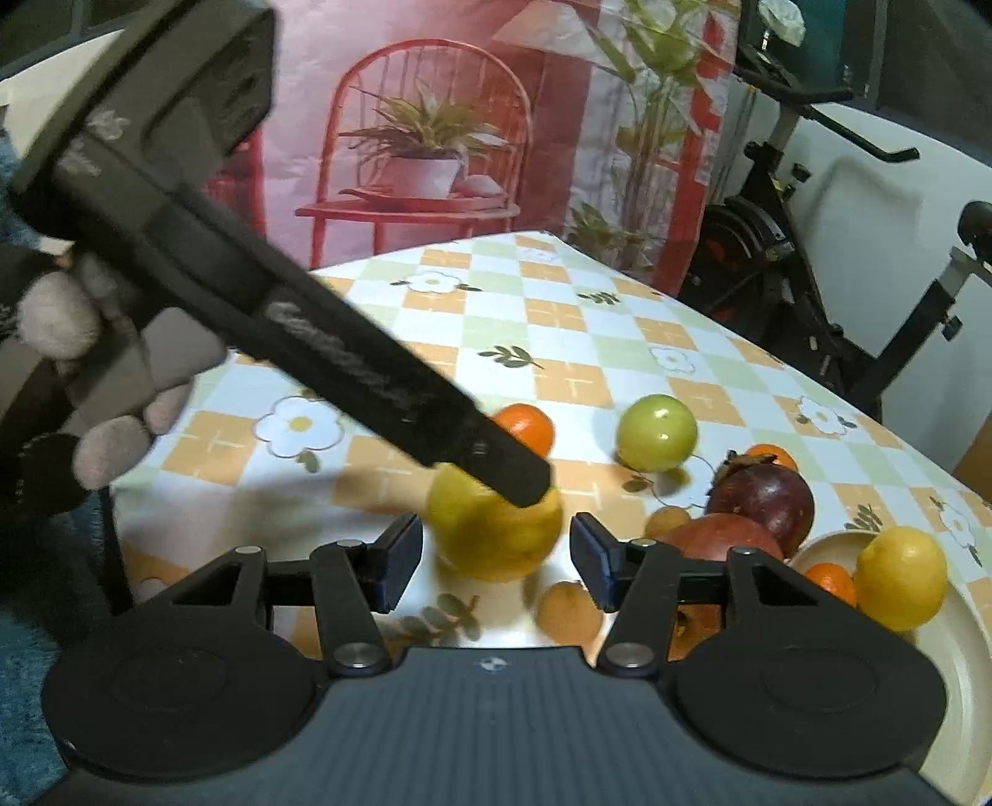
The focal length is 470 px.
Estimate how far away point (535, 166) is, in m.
0.883
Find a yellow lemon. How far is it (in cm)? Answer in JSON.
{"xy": [490, 541], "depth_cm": 16.3}
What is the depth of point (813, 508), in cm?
18.1
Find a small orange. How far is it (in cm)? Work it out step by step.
Pixel: (525, 421)
Opposite edges: (506, 406), (553, 443)
Size in pixels = √((553 − 506)² + (443 − 406)²) = 60 px
Real size ≈ 3.2 cm
Distance = focal length × real size ÷ size in pixels = 470 × 3.2 ÷ 60 = 25.1 cm
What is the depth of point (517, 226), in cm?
96.1
